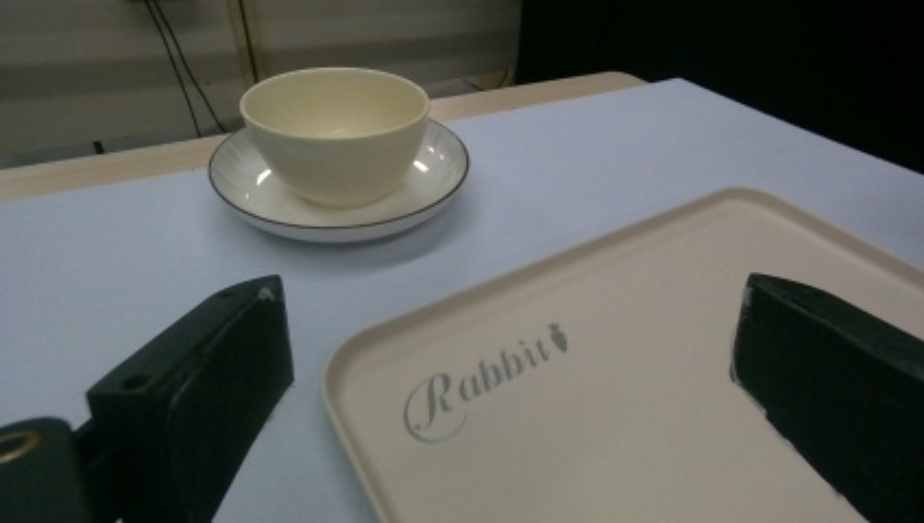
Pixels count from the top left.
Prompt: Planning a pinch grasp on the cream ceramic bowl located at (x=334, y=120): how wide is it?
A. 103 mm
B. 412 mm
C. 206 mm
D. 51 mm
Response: A. 103 mm

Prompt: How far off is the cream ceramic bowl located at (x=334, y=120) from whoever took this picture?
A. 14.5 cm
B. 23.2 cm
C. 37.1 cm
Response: C. 37.1 cm

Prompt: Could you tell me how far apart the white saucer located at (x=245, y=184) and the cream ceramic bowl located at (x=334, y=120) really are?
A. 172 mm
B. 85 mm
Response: B. 85 mm

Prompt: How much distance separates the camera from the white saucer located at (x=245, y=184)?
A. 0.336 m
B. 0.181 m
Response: A. 0.336 m

